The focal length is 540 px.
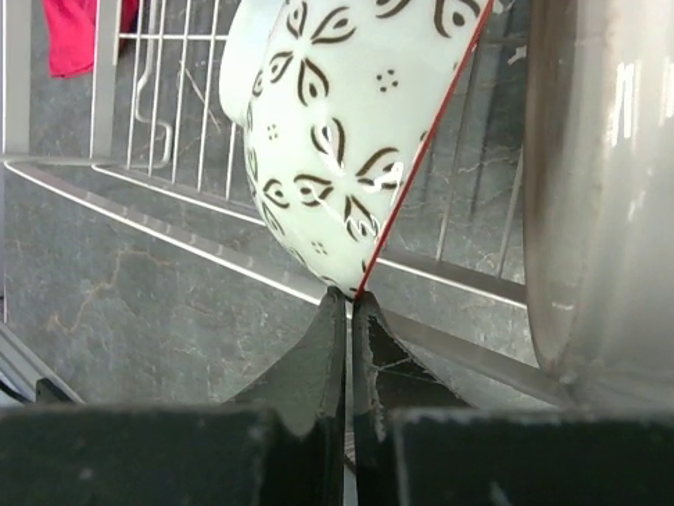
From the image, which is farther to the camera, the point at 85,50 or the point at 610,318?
the point at 85,50

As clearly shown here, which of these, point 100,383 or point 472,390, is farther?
point 100,383

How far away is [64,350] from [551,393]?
22.11 inches

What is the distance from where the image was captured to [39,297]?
0.598 m

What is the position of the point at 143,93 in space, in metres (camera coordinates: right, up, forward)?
(-0.148, 0.123, 0.419)

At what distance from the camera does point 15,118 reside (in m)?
0.326

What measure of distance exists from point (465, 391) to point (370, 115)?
0.187 meters

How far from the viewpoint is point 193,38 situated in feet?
1.170

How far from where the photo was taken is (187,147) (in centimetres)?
38.9

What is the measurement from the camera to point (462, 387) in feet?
0.848

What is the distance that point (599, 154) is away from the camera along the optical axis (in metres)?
0.061

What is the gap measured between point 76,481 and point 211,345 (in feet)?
1.225

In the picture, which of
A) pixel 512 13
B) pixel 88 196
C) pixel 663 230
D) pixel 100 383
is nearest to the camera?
pixel 663 230

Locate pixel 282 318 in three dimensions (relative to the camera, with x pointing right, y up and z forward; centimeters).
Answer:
(-3.4, -4.0, 33.8)

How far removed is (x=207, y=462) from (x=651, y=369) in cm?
6.6

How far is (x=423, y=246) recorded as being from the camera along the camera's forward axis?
0.264m

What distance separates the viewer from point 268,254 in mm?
342

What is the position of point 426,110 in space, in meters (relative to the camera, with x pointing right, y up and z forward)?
(0.017, 0.027, 0.100)

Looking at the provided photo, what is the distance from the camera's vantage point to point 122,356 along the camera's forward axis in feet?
1.592

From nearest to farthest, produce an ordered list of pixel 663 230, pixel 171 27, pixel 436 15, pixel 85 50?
1. pixel 663 230
2. pixel 436 15
3. pixel 171 27
4. pixel 85 50

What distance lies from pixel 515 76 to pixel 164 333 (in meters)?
0.329
